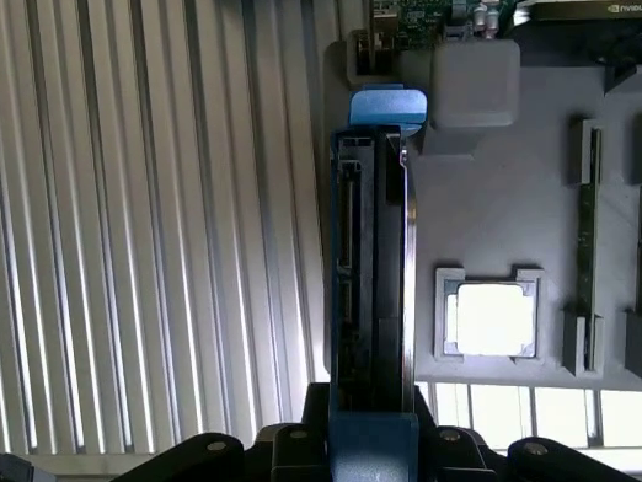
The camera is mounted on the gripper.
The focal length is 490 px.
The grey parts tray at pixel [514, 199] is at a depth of 29 cm.
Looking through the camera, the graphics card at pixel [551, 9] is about 21 cm away.
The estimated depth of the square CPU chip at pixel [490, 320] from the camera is 28 cm.
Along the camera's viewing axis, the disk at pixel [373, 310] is 12 cm out.
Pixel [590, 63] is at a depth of 26 cm.
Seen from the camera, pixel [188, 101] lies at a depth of 33 cm.
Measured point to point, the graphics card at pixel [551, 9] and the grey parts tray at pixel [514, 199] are 11 cm apart.
